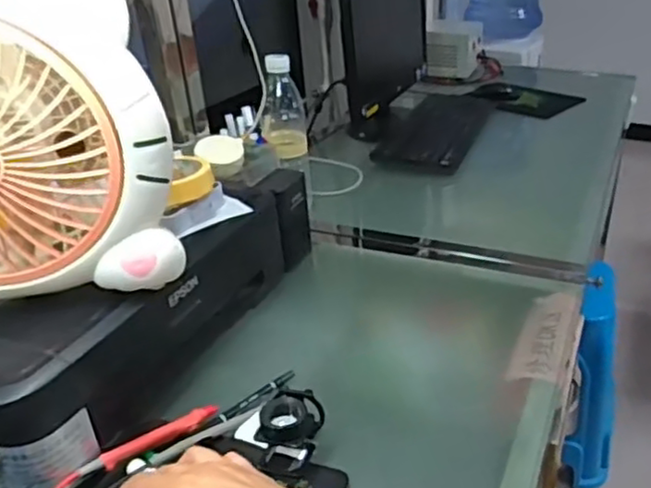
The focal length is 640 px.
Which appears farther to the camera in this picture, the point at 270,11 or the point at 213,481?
the point at 270,11

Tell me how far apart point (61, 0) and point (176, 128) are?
18.09 inches

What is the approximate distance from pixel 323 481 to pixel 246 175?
40.8 cm

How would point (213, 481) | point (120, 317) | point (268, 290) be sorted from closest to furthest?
point (213, 481), point (120, 317), point (268, 290)

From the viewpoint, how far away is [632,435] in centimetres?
166.0

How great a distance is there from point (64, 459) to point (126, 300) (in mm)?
135

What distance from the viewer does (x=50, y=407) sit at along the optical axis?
513 mm

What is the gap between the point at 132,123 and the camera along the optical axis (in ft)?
1.728

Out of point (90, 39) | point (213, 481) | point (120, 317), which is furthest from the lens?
point (120, 317)

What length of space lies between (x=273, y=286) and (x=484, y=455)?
1.106ft

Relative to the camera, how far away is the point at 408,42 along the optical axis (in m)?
1.443

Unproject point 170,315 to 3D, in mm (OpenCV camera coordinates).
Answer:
(-137, 68, 621)

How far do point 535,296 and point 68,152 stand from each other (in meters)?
0.534

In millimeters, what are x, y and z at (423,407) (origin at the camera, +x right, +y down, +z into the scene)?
(107, 178, 679)

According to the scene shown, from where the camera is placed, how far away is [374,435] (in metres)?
0.675

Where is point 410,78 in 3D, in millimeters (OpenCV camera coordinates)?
(197, -366, 1461)

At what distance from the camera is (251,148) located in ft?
2.901

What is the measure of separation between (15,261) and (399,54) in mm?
1064

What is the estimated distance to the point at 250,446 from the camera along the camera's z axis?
57.2cm

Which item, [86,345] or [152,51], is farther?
[152,51]

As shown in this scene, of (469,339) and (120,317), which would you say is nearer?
(120,317)

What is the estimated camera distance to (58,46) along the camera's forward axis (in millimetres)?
501

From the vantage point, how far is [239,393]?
2.364 ft
